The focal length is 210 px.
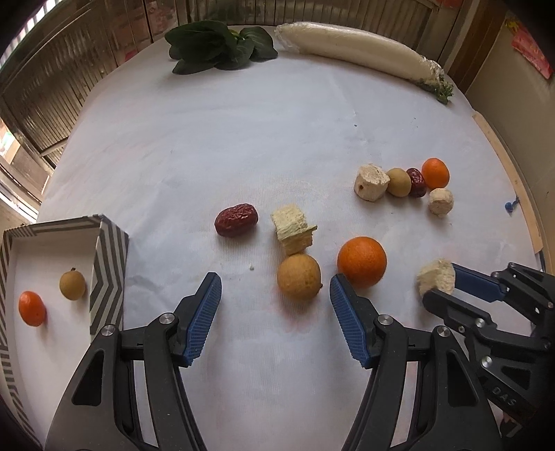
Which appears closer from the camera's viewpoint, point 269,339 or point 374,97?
point 269,339

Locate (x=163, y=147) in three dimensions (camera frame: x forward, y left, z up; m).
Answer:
(0.174, 0.105, 0.075)

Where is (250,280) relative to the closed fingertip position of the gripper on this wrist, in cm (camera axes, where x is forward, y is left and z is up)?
(0.2, 1.5, 0.1)

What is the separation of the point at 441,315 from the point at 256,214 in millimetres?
146

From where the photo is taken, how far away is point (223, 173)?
0.536 feet

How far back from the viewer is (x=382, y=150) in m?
0.18

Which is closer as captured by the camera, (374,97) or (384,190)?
(384,190)

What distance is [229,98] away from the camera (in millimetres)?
204

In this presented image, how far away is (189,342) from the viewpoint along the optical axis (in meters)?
0.07

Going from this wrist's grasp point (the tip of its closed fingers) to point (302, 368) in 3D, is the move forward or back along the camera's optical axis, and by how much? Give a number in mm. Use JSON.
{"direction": "back", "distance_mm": 19}

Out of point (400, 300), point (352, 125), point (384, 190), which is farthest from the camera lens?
point (352, 125)

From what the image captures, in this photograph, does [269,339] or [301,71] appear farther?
[301,71]

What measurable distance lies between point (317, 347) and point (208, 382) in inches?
2.87

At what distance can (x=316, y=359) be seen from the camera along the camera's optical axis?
0.373 ft

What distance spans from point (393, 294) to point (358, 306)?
71 millimetres

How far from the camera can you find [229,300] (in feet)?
0.41

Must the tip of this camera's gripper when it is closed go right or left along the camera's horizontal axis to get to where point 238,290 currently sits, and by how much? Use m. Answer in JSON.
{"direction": "left", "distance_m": 0.023}

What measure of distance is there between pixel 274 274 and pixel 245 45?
0.30 meters

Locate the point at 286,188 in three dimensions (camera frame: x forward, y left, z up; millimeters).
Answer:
(160, -9, 29)

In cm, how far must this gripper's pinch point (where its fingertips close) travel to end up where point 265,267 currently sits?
1.2

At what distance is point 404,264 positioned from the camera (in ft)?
0.46

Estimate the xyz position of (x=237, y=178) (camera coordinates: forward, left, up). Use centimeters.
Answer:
(16.2, 2.9, 3.7)

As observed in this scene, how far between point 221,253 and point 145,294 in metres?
0.06

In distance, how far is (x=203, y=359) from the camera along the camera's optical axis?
0.360 ft

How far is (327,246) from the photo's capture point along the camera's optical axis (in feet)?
0.47

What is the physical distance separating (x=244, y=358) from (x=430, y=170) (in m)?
0.22

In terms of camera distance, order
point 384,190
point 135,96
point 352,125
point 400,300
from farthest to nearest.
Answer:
point 135,96 > point 352,125 > point 384,190 > point 400,300
